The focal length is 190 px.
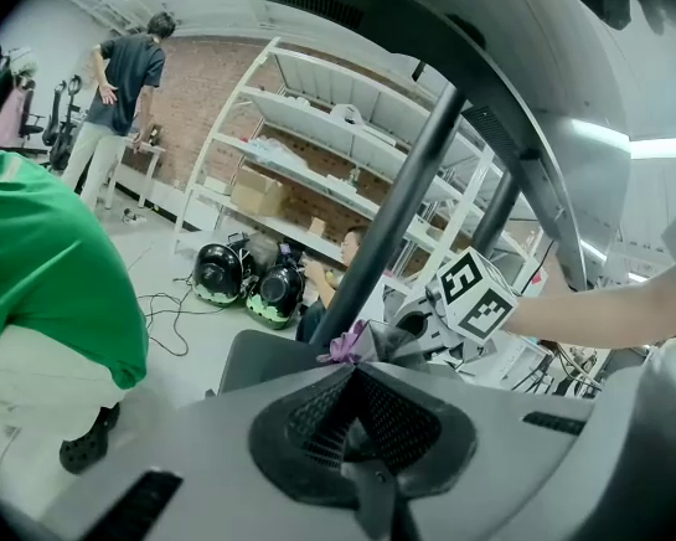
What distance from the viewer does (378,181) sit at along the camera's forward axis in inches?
69.19

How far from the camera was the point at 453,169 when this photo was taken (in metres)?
1.56

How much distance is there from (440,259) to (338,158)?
1.36 meters

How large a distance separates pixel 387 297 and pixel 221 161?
2.31m

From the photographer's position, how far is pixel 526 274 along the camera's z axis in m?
1.39

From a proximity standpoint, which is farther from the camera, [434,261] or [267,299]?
[434,261]

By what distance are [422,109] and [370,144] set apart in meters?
0.48

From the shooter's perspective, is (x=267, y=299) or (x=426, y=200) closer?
(x=267, y=299)

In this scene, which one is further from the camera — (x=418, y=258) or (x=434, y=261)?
(x=418, y=258)

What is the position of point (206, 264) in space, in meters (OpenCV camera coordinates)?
(-0.719, -0.032, 0.924)

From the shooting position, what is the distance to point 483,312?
161mm

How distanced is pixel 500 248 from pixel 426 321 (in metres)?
2.23

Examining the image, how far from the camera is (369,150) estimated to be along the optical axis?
128.9 centimetres

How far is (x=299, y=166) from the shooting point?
3.765 feet

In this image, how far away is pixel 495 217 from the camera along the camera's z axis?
283 mm

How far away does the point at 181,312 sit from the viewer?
0.87m

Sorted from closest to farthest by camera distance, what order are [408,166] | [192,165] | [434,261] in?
[408,166], [434,261], [192,165]

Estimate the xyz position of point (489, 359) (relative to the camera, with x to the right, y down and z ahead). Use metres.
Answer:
(1.751, 1.042, 1.673)

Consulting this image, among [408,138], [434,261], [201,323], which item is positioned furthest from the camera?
[408,138]

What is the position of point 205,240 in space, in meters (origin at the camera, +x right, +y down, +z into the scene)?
(-1.125, -0.258, 1.419)

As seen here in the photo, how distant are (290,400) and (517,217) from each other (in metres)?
2.54

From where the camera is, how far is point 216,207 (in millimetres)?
1794

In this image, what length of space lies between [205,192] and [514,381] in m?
4.35
